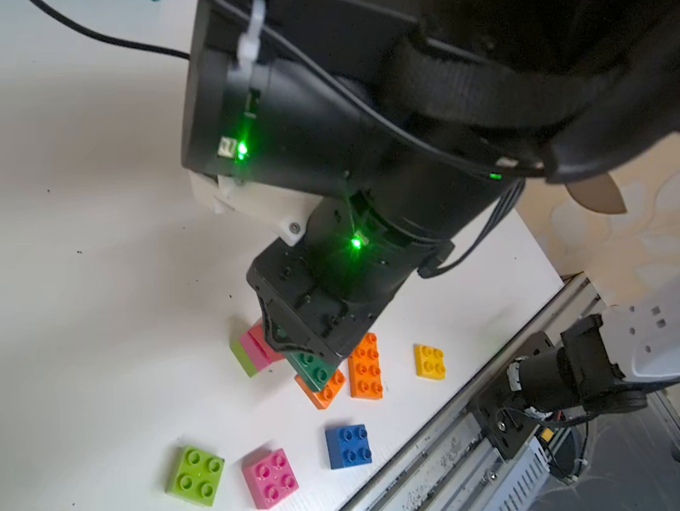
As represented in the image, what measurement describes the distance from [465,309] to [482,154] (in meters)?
0.43

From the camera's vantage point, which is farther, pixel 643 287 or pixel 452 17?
pixel 643 287

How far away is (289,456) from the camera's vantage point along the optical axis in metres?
0.34

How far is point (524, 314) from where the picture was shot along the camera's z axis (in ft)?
2.04

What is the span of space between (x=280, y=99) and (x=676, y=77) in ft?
0.32

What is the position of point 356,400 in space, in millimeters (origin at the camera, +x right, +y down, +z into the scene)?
(14, 131, 400)

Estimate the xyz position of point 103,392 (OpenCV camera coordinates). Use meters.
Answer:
(-0.173, 0.094, 0.275)

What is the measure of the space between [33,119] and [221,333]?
9.36 inches

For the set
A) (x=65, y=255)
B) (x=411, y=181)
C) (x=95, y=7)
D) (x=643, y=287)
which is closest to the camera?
(x=411, y=181)

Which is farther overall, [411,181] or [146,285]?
[146,285]

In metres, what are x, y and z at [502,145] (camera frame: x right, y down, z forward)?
(0.048, -0.031, 0.143)

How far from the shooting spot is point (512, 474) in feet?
1.54

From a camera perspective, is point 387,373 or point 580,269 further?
point 580,269

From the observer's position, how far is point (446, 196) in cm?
16.3

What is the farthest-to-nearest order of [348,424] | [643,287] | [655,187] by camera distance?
[643,287] > [655,187] > [348,424]

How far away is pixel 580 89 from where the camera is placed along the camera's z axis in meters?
0.12

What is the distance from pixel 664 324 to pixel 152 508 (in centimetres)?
42.6

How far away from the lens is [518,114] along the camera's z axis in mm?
129

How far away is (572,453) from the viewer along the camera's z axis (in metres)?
0.53

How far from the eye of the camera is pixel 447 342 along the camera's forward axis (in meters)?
0.51

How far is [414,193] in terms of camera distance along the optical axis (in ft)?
0.54

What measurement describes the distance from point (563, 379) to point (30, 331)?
0.50m

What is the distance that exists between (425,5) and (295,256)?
0.13 meters
